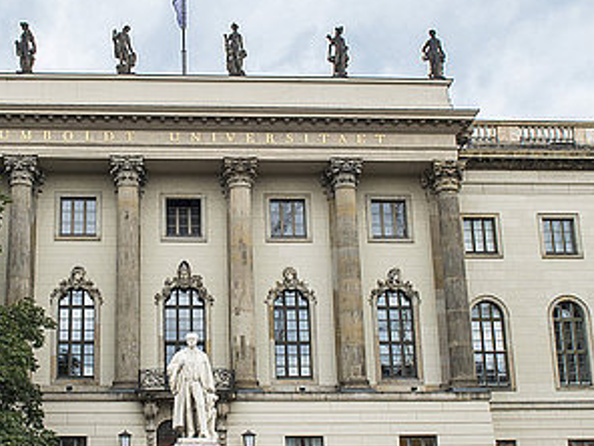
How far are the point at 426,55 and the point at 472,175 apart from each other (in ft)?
18.3

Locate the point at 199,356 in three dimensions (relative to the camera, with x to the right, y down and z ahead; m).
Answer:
(-2.53, 3.48, 23.17)

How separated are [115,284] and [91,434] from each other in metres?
6.16

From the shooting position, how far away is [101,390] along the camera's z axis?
33.2 meters

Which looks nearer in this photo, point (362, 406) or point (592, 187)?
point (362, 406)

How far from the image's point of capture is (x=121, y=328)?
111ft

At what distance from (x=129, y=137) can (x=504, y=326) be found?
17.6m

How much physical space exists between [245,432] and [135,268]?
25.1ft

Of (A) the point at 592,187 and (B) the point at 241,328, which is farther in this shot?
(A) the point at 592,187

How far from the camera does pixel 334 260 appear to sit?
3691 centimetres

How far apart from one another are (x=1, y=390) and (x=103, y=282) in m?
8.15

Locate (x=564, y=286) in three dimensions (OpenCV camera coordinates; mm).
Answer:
(11299, 2712, 39757)

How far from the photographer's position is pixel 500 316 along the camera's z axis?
129ft

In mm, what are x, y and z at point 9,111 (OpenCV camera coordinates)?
(-11326, -4406, 34413)

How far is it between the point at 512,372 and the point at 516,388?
669 mm

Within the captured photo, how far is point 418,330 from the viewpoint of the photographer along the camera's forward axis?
37.1 m

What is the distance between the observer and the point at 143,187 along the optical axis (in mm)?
36488

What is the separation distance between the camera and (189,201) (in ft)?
123

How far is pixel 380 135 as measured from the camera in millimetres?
37278

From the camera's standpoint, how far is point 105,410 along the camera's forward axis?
107ft
